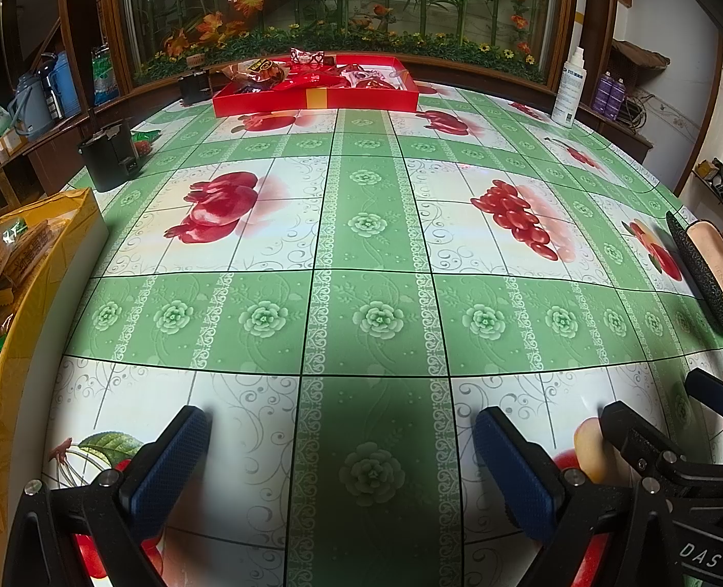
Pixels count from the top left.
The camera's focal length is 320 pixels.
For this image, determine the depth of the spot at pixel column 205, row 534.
7.7 cm.
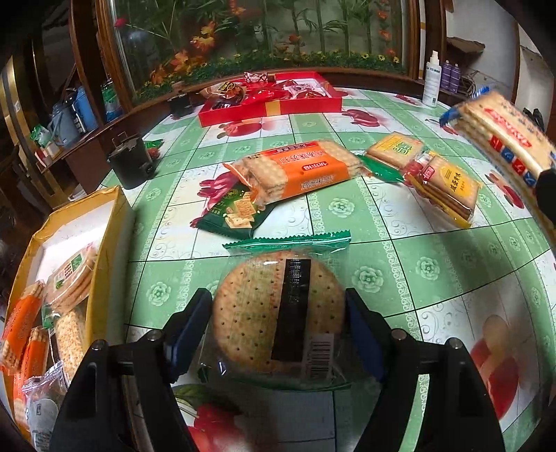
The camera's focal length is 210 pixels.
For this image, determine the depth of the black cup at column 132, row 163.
22.4 cm.
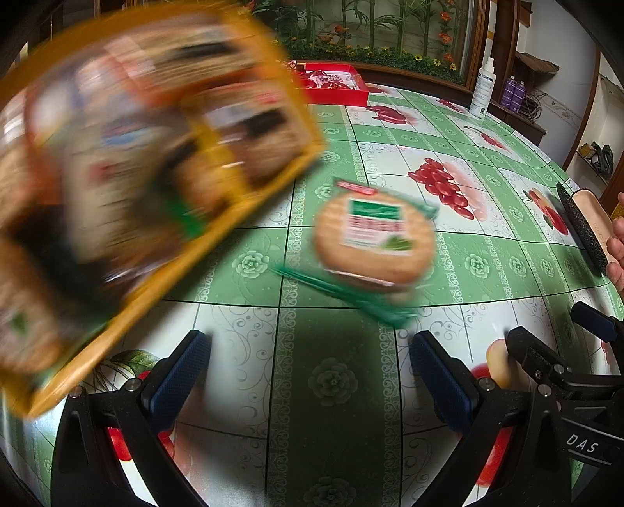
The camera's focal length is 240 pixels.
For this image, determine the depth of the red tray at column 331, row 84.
33.7 cm.
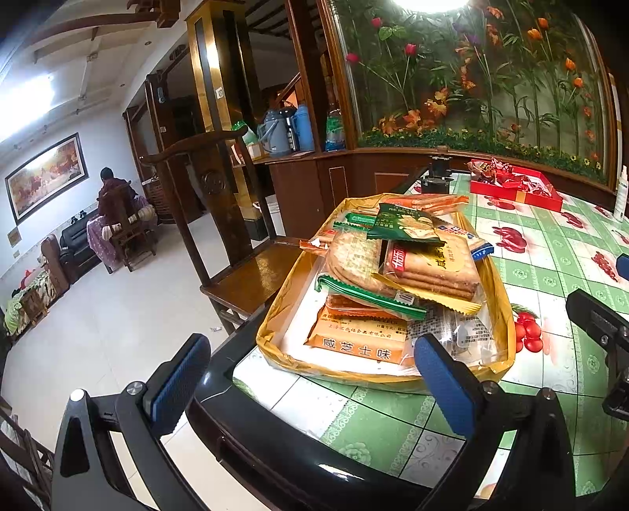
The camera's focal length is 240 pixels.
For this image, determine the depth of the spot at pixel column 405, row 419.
13.4 cm.
